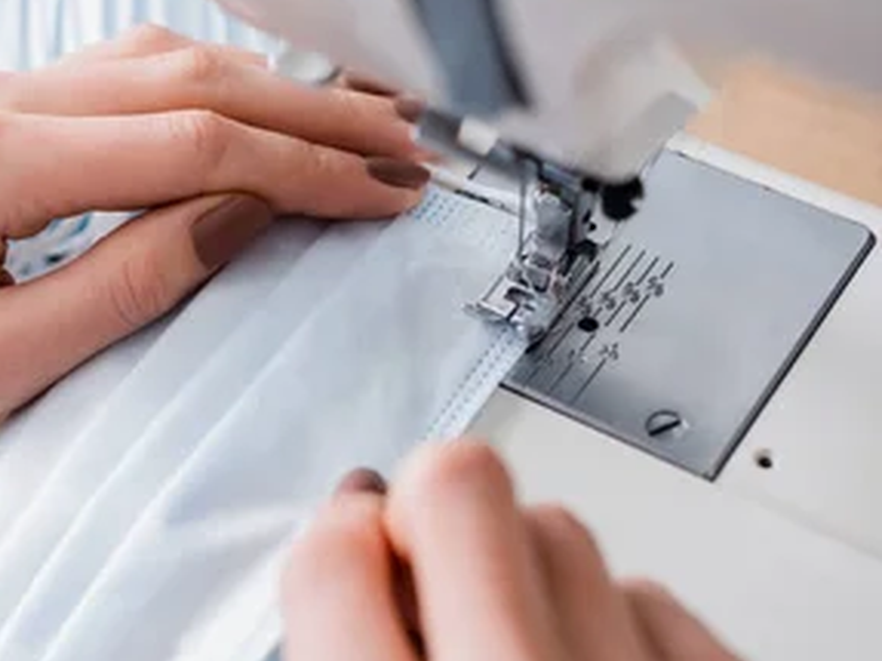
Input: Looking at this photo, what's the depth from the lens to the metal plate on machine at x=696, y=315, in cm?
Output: 49.5cm
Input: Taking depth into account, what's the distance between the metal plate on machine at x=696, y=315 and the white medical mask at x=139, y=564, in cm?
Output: 11.5cm
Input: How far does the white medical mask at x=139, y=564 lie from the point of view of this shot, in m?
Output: 0.457m
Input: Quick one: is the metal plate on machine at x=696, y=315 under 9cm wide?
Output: Yes
